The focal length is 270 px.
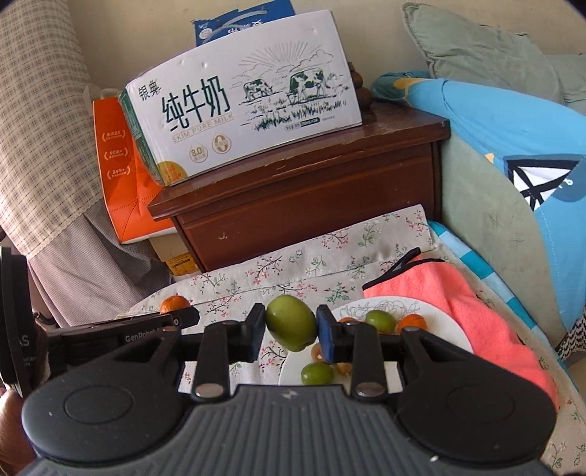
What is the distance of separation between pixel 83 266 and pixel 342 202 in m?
0.564

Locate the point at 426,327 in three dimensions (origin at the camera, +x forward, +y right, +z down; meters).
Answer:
(0.250, 0.144, 0.084)

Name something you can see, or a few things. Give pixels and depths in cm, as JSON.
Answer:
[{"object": "green fruit", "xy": [290, 324], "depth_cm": 12.5}]

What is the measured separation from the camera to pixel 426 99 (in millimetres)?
375

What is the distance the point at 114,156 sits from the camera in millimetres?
478

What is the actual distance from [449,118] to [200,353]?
0.438 metres

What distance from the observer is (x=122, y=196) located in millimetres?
498

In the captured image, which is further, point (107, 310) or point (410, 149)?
point (107, 310)

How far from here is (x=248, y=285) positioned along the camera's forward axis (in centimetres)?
43.0

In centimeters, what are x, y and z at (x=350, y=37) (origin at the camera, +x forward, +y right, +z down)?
(56.9, 16.8, -56.7)

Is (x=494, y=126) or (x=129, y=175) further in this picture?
(x=129, y=175)

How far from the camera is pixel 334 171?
1.269ft

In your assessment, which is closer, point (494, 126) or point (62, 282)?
point (494, 126)

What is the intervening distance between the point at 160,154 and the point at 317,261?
1.023 feet

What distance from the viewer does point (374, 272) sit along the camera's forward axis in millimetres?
389

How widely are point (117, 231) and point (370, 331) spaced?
591 millimetres

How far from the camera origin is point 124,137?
1.585ft

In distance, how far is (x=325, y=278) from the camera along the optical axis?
408mm
